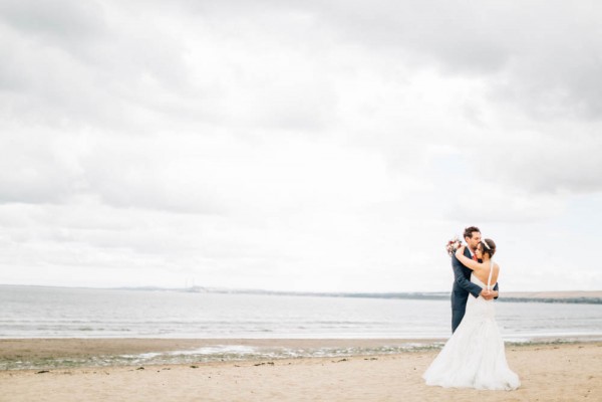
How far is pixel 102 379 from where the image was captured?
477 inches

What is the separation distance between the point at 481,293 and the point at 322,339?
24966 millimetres

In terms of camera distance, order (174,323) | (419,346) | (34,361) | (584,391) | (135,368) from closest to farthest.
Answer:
(584,391)
(135,368)
(34,361)
(419,346)
(174,323)

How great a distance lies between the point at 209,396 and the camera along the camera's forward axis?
31.6 ft

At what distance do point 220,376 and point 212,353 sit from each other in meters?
11.0

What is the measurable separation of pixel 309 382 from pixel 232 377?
215 cm

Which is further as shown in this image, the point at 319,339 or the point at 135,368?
the point at 319,339

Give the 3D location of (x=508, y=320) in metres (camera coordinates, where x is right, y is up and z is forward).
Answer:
(27.68, -15.89, 69.19)

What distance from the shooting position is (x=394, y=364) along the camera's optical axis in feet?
52.4

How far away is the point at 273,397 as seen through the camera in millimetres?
9477

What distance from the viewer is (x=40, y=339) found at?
2797 cm

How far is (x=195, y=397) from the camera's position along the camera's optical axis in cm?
954

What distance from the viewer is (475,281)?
9.16 metres

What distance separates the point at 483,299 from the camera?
9312mm

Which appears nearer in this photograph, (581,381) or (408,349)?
(581,381)

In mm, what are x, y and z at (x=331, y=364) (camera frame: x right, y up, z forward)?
(950, -5063, 16078)

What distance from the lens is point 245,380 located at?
39.0 feet

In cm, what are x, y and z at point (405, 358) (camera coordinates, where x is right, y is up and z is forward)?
(392, -587, 1936)

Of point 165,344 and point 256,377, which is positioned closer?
point 256,377

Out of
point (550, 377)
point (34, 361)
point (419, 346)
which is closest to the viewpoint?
point (550, 377)

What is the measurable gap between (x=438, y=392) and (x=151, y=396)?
5.30m

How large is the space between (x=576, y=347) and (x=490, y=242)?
757 inches

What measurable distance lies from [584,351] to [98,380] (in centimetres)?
1819
